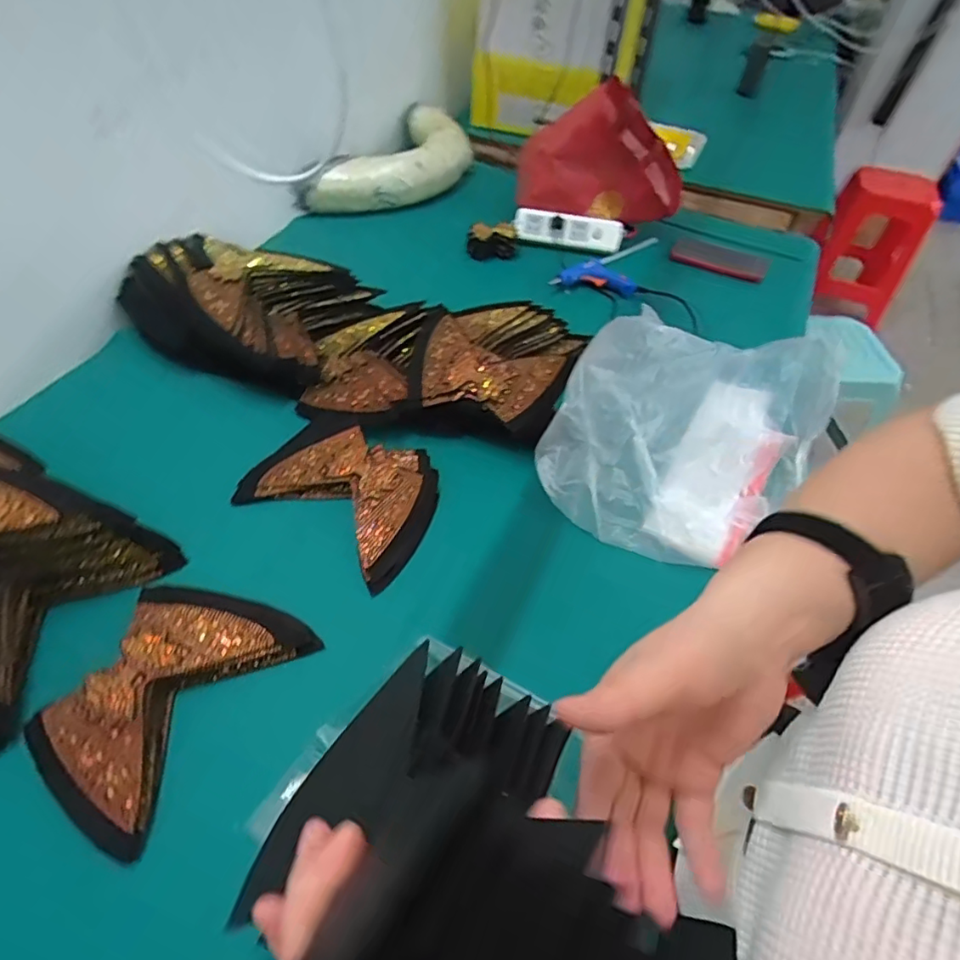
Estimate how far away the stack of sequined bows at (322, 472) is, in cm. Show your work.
Edge pixels: (268, 456), (415, 553)
Actual span ≈ 20.8 cm
Apparent span = √((415 − 268)² + (553 − 456)²) = 176 px
Focal length ≈ 570 px
Depth = focal length × actual span ÷ apparent span = 570 × 20.8 ÷ 176 = 67.4 cm
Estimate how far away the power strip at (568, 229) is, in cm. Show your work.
Edge pixels: (512, 222), (622, 240)
Actual span ≈ 20.3 cm
Apparent span = √((622 − 512)² + (240 − 222)²) = 111 px
Depth = focal length × actual span ÷ apparent span = 570 × 20.3 ÷ 111 = 104.2 cm
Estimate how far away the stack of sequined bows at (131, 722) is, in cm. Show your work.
Edge pixels: (266, 604), (74, 825)
Actual span ≈ 26.3 cm
Apparent span = √((266 − 74)² + (825 − 604)²) = 293 px
Depth = focal length × actual span ÷ apparent span = 570 × 26.3 ÷ 293 = 51.2 cm
